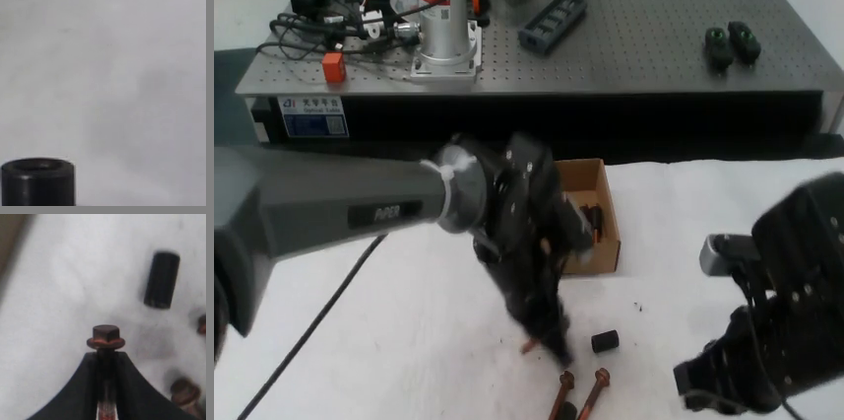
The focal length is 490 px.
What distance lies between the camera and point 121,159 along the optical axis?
0.600 feet

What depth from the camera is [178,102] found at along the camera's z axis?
0.180 m

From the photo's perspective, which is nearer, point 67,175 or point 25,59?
point 67,175

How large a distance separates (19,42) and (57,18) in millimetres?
17

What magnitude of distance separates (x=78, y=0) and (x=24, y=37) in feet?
0.079

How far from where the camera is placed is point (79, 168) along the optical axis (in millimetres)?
185

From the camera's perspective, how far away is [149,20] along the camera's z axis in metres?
0.180

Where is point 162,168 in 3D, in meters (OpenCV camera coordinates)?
(0.021, 0.023, 0.181)

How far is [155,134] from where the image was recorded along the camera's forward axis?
0.594ft

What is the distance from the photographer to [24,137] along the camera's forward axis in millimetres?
186

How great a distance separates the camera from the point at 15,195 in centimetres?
10.6

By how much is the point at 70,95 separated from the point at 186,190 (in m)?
0.053

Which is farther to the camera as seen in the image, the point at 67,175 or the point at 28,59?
the point at 28,59

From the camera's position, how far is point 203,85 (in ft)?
0.587

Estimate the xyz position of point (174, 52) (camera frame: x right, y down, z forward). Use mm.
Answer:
(25, -18, 180)

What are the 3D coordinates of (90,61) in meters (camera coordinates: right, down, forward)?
(-0.005, -0.015, 0.183)

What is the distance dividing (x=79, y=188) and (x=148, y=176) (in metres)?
0.025

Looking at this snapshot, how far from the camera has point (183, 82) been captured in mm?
180

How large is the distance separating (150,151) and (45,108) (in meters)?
0.041

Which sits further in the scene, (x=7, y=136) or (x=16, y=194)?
(x=7, y=136)
